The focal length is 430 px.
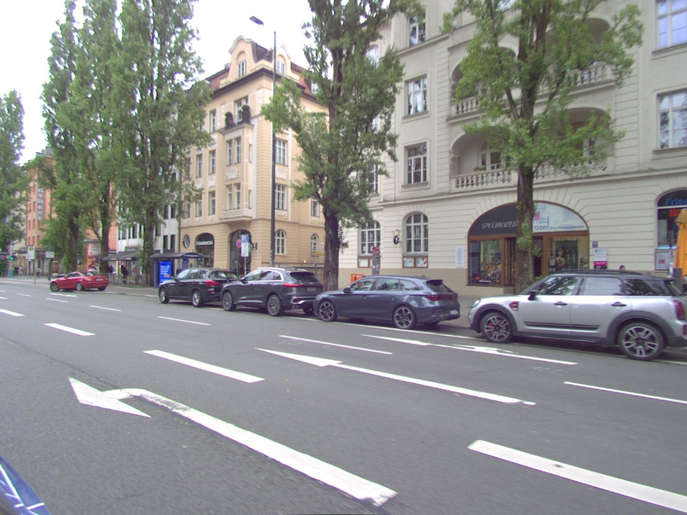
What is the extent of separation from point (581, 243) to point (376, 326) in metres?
13.7

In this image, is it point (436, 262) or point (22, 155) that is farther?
point (22, 155)

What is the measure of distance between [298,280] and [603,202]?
13835 mm

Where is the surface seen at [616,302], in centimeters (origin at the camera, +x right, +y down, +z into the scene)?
(504, 81, 795)

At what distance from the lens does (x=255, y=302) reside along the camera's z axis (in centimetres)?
1510

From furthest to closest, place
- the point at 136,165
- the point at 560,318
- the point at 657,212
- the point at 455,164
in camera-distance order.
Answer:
the point at 136,165 > the point at 455,164 > the point at 657,212 > the point at 560,318

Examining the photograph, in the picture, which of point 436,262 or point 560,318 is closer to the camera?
point 560,318

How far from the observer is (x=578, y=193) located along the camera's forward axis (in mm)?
19306

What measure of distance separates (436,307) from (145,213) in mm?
29600

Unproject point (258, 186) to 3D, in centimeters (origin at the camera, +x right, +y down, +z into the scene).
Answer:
(-730, -595, 3666)

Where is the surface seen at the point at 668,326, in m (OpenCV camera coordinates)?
(5.60, 1.15, 7.42)

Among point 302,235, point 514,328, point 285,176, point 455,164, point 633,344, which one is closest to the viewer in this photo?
point 633,344

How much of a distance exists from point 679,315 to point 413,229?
18.0 m

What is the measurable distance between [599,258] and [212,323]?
1635 centimetres

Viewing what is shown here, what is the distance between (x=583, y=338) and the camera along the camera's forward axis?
8.23 metres

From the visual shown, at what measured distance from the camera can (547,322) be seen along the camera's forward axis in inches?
341

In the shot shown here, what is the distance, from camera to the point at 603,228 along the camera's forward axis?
18654 mm

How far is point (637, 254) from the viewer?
17.8 m

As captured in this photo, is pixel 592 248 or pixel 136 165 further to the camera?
pixel 136 165

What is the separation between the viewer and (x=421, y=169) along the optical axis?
29515mm

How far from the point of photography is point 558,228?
1990 cm

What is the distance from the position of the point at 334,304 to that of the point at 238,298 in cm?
455

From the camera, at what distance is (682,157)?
1695cm
